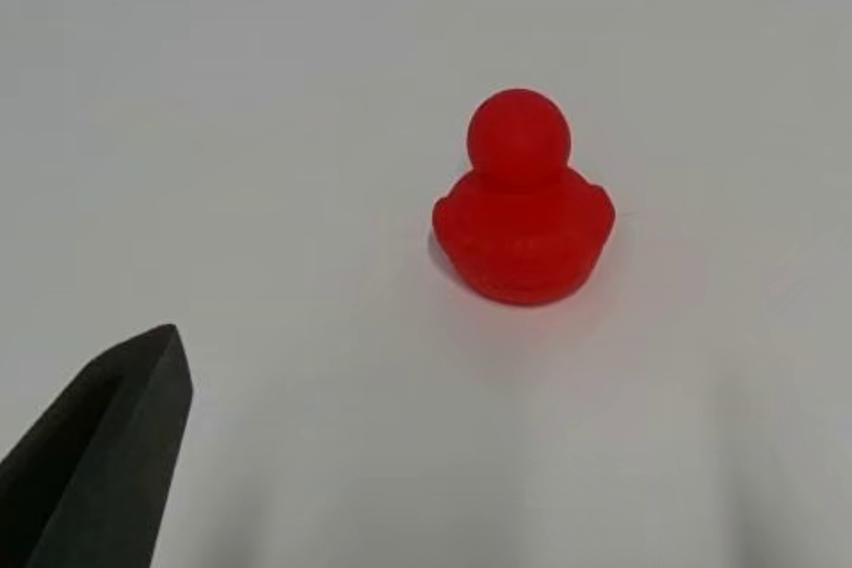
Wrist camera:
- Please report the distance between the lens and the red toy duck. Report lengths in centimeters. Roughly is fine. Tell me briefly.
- Maybe 28 centimeters.
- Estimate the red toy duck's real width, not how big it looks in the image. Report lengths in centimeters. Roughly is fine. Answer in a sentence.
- It measures about 4 centimeters.
